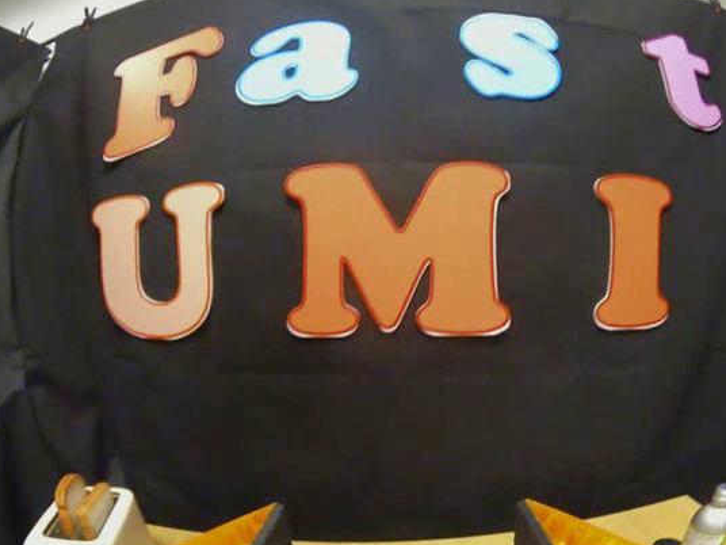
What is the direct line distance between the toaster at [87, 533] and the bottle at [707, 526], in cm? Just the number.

74.8

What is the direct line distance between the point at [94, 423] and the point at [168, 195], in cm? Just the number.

59.9

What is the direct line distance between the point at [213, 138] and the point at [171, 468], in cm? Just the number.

74.5

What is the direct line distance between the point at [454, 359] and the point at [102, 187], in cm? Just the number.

77.9

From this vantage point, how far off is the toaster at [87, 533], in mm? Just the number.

372

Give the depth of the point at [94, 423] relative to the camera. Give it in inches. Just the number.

32.2

